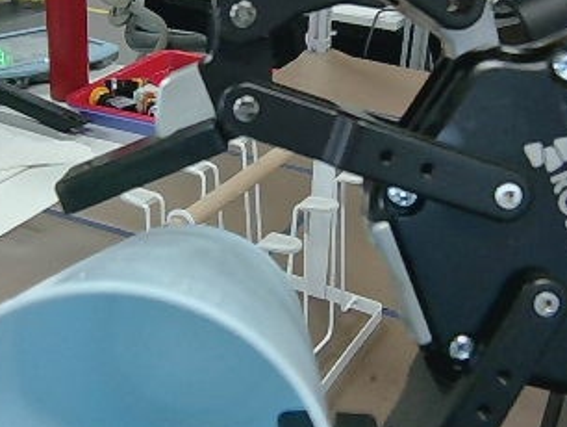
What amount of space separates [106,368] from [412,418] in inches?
2.95

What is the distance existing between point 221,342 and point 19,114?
46.72 inches

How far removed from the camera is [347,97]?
1.272 m

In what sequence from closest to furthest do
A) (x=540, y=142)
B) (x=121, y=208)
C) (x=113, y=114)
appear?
1. (x=540, y=142)
2. (x=121, y=208)
3. (x=113, y=114)

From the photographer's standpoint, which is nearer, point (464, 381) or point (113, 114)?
point (464, 381)

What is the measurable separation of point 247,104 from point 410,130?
0.037 m

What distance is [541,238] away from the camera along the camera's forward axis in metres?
0.186

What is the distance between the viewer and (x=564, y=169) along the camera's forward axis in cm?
18.3

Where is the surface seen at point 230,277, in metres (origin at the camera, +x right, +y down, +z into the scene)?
(-0.011, 0.013, 0.177)

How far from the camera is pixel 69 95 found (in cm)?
136.5

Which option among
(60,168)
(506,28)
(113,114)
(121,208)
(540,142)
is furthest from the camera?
(113,114)

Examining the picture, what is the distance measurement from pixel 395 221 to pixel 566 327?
0.147ft

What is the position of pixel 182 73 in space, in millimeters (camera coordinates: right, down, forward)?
(-21, -29, 177)

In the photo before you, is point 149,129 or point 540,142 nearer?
point 540,142

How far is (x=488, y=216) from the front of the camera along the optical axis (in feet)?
0.589

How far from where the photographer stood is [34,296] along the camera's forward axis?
160mm

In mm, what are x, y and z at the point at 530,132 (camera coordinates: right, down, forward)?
(52, -17, 181)

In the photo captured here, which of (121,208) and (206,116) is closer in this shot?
(206,116)

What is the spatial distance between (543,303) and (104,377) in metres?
0.106

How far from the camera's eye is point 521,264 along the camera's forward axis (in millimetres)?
187

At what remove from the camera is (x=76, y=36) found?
1.341 metres

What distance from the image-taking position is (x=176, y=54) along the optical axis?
154.9cm

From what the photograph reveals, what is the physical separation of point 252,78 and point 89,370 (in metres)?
0.085
